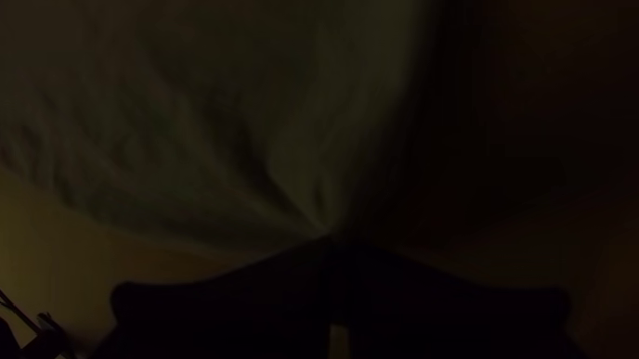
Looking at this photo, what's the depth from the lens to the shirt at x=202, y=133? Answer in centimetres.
~11.3 cm

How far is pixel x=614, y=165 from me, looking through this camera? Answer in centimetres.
~10.6 cm

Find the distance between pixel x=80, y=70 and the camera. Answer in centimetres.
~13.4 cm

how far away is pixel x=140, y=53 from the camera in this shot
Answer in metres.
~0.108 m

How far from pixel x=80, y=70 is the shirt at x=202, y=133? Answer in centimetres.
~10.3 cm

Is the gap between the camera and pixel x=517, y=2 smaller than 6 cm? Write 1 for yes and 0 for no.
0

